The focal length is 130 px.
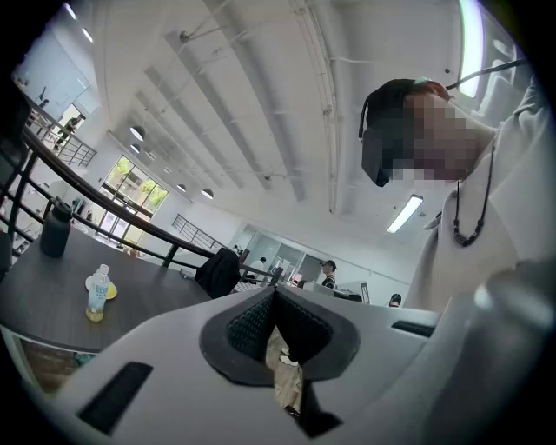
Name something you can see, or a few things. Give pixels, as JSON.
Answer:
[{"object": "dark flask", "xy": [55, 228]}, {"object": "clear bottle", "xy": [97, 293]}]

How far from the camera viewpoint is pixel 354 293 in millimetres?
240

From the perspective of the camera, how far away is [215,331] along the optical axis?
5.3cm
